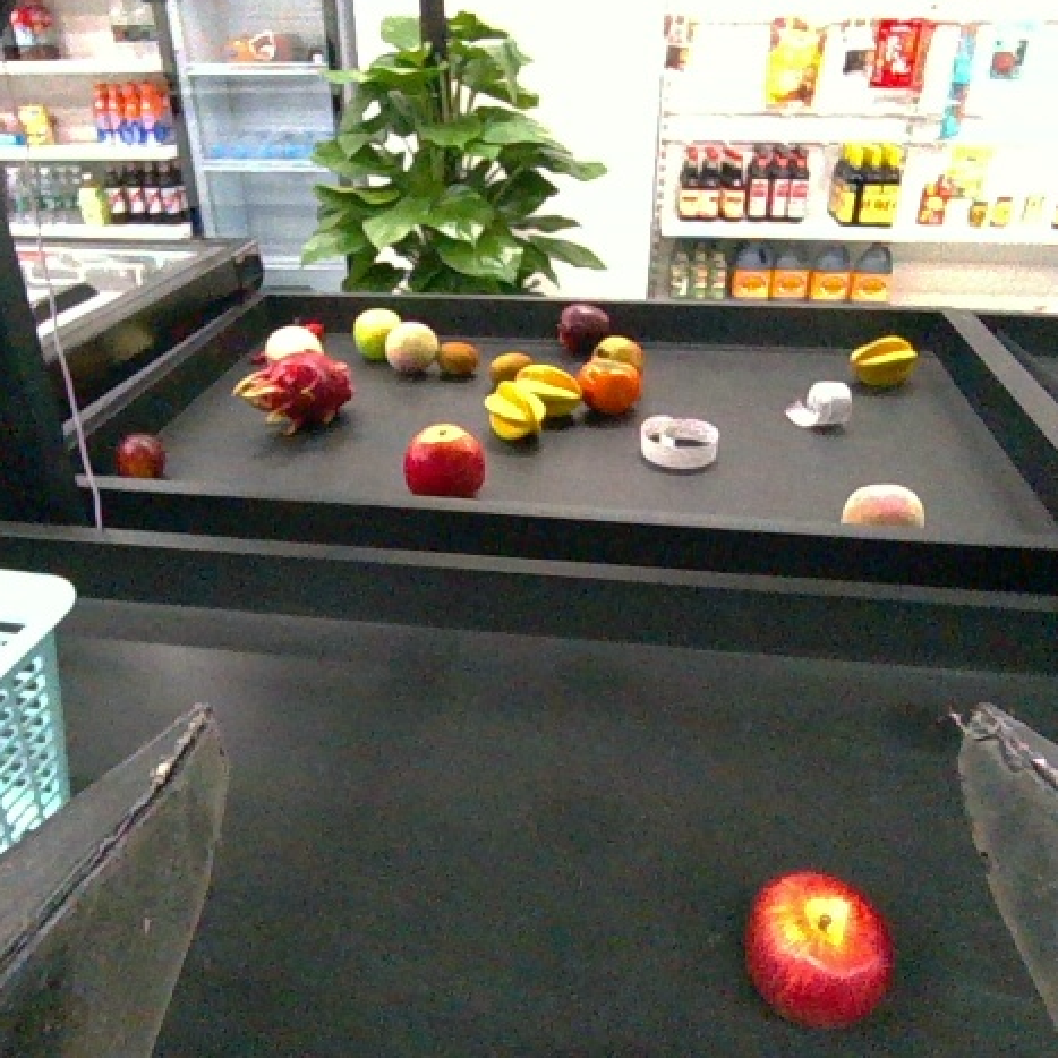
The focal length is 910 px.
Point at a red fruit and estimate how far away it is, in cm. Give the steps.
Location: (818, 943)
Edges: (746, 950), (891, 950)
Size in the image = 891 - 746 = 145 px
Real size: about 8.1 cm
Depth = focal length * real size / size in the image = 910 * 8.1 / 145 = 50.8 cm
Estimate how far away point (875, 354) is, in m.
1.324
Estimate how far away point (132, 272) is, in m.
1.443
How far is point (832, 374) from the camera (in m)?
1.358
